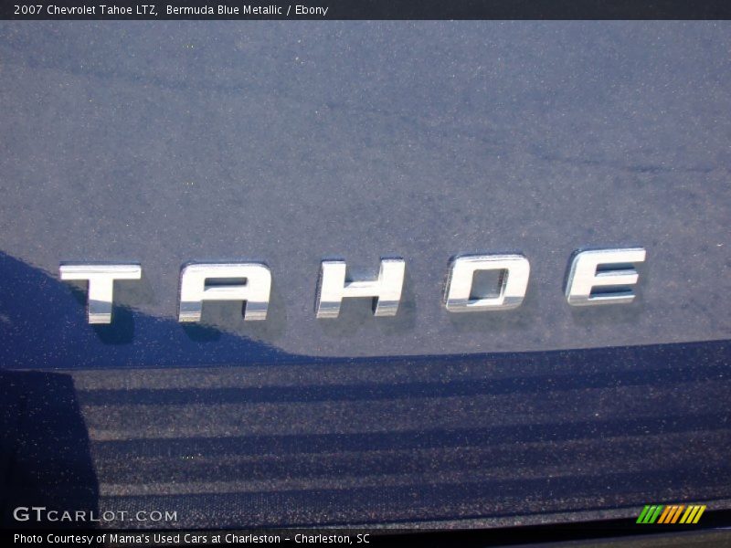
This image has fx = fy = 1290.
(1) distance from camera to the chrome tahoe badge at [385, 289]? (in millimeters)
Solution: 663 mm.
